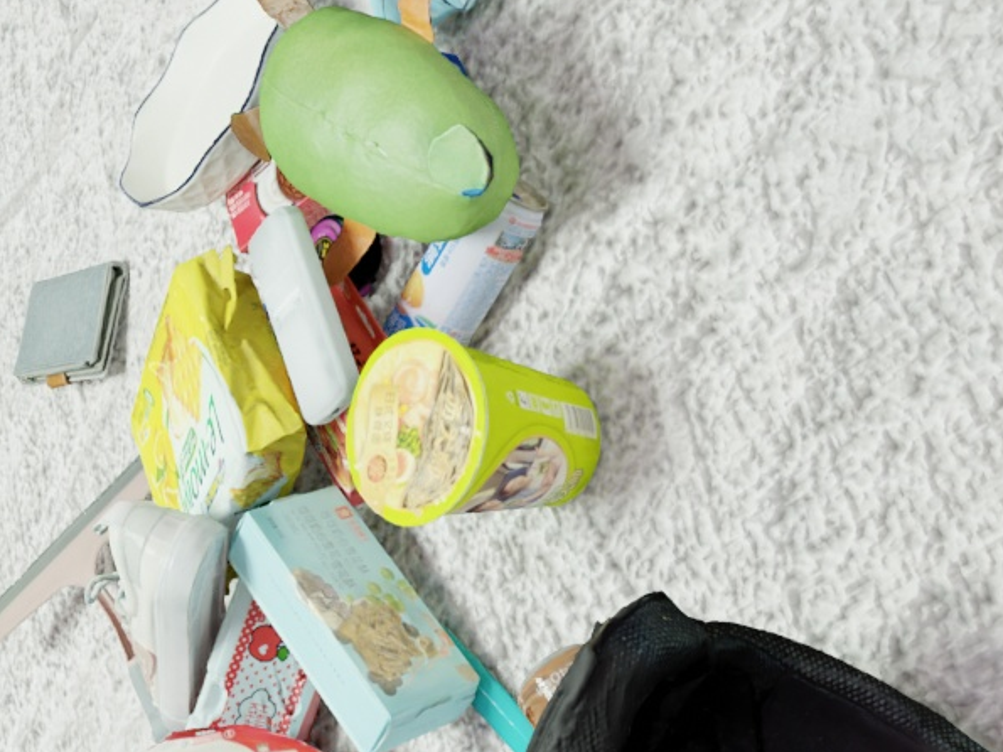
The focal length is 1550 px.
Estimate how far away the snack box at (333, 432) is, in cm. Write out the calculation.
Endpoints: (360, 293), (333, 483)
Actual size ≈ 12.7 cm
Apparent size = √((360 − 333)² + (483 − 293)²) = 192 px
Distance from the camera = focal length × actual size ÷ apparent size = 1550 × 12.7 ÷ 192 = 102.5 cm
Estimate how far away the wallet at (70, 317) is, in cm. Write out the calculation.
Endpoints: (71, 272), (70, 384)
Actual size ≈ 9.8 cm
Apparent size = √((71 − 70)² + (384 − 272)²) = 112 px
Distance from the camera = focal length × actual size ÷ apparent size = 1550 × 9.8 ÷ 112 = 135.6 cm
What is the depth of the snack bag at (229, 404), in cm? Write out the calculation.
Endpoints: (176, 266), (258, 506)
Actual size ≈ 17.9 cm
Apparent size = √((258 − 176)² + (506 − 266)²) = 254 px
Distance from the camera = focal length × actual size ÷ apparent size = 1550 × 17.9 ÷ 254 = 109.2 cm
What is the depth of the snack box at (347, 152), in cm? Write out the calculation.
Endpoints: (231, 126), (496, 126)
Actual size ≈ 18.5 cm
Apparent size = 496 − 231 = 265 px
Distance from the camera = focal length × actual size ÷ apparent size = 1550 × 18.5 ÷ 265 = 108.2 cm
